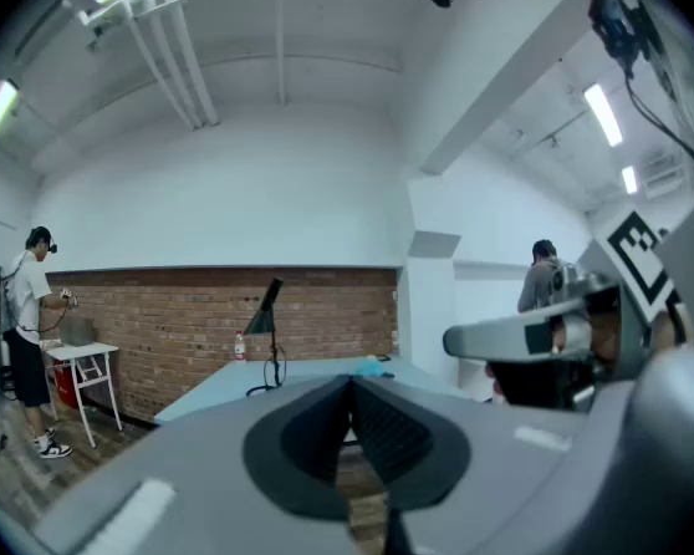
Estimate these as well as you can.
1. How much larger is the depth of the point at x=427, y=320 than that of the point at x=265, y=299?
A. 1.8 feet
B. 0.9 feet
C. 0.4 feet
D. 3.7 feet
A
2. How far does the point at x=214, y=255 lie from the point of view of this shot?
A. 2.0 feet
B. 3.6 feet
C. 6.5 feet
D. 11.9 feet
B
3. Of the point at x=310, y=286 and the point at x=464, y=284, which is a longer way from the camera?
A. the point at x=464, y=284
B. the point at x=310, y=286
A
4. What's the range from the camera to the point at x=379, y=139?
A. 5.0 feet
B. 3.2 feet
A
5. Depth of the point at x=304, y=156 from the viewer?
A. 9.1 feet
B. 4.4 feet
B
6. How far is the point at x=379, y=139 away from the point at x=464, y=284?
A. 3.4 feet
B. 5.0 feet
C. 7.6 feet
B
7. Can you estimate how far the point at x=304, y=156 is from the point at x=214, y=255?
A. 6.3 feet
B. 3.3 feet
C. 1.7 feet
B
